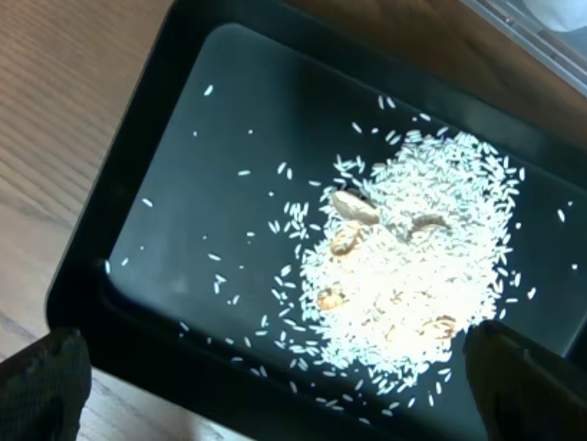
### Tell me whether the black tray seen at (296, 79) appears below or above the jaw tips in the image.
above

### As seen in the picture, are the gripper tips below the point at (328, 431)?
no

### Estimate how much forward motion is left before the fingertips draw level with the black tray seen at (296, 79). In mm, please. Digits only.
168

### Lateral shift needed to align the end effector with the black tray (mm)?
12 to the right

